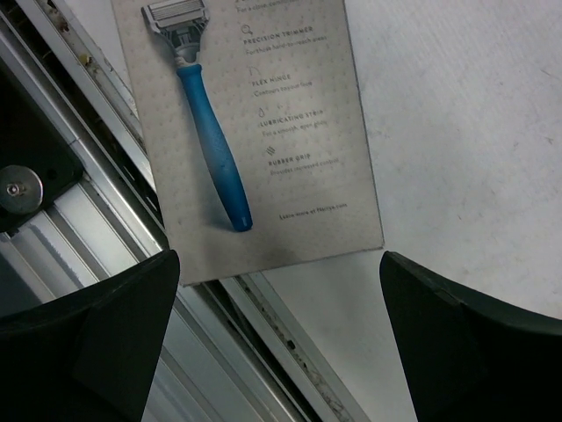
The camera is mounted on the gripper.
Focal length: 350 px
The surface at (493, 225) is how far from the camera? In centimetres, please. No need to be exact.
21 cm
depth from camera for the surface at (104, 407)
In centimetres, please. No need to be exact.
9 cm
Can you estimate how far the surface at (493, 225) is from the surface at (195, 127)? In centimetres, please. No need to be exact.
19 cm
